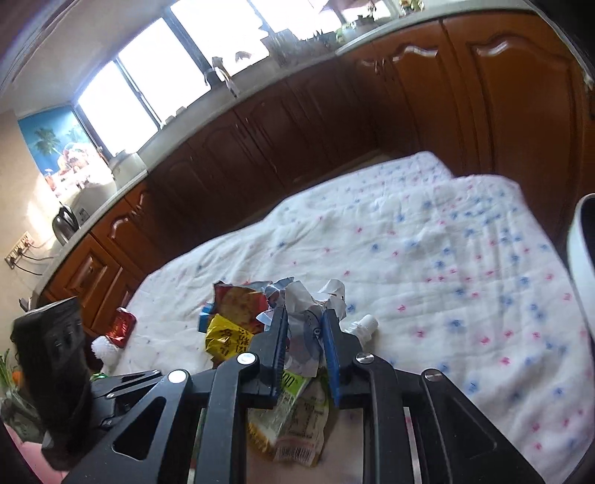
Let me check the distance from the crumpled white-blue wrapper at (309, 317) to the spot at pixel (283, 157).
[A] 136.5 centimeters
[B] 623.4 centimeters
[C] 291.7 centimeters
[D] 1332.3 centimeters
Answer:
[A] 136.5 centimeters
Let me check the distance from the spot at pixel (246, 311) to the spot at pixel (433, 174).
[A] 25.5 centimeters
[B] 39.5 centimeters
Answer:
[B] 39.5 centimeters
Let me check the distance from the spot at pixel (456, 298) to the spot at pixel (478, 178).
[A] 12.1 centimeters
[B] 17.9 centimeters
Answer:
[B] 17.9 centimeters
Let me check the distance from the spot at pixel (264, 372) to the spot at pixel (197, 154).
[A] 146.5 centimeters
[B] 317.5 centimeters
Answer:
[A] 146.5 centimeters
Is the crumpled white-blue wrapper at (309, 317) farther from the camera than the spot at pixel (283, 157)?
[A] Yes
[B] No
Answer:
[B] No
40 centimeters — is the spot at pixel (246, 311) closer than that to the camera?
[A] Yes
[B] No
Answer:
[A] Yes
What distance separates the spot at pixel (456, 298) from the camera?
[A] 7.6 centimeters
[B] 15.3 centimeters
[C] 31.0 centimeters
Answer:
[B] 15.3 centimeters
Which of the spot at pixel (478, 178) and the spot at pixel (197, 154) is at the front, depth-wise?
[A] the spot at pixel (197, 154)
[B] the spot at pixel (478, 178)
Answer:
[B] the spot at pixel (478, 178)
